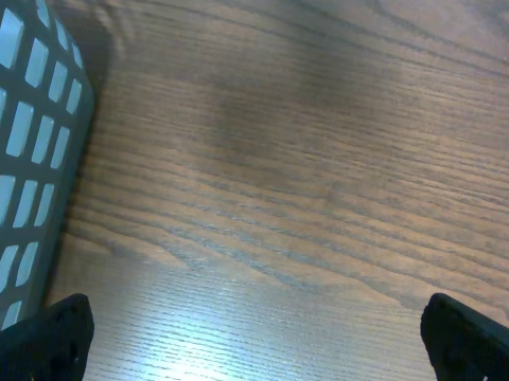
Looking at the gripper, is the grey basket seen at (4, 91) off to its left or its right? Answer in a sentence.
Answer: From the hand's current position, the grey basket is to the left.
What's the approach distance from the fingertips to the grey basket? Roughly is fine. Answer in a sentence.
Answer: Only counting the approach direction, the grey basket is forward of the fingertip plane by 0.08 meters.
Which way, up or down in its own camera frame, should the end effector shift to point directly at the grey basket? Answer in a sentence.
Answer: Judging by the wrist camera, the tool tip reaches alignment with the grey basket by moving up.
